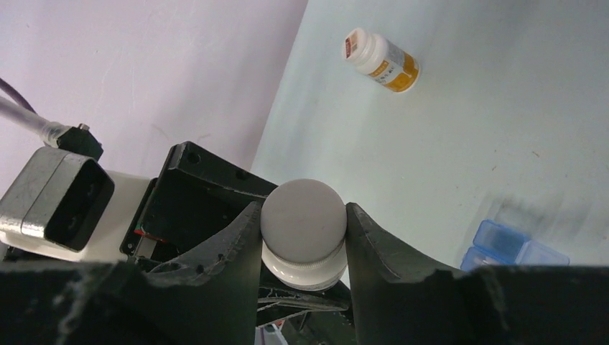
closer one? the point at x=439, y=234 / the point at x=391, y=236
point at x=391, y=236
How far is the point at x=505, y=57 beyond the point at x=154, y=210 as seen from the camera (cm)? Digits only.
14.2
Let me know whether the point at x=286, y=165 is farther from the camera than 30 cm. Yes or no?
yes
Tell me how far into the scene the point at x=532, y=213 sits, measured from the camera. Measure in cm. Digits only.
27.8
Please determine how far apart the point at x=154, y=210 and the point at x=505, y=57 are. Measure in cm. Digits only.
36.2
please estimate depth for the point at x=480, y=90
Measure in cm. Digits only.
33.9
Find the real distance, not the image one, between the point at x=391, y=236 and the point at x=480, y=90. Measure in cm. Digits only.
31.1
